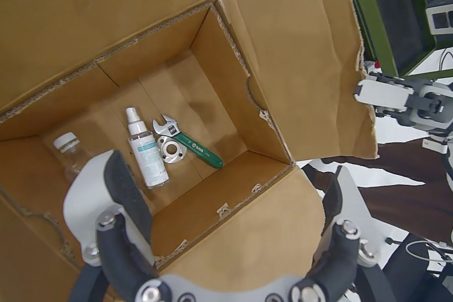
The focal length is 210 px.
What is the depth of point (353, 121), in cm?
23.5
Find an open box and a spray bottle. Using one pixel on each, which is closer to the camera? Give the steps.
Open box: at (231, 69), depth ≈ 28.8 cm
Spray bottle: at (146, 157), depth ≈ 33.9 cm
Depths: 28.8 < 33.9
Closer: open box
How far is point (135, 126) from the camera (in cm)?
33.2
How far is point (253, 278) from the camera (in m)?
0.270
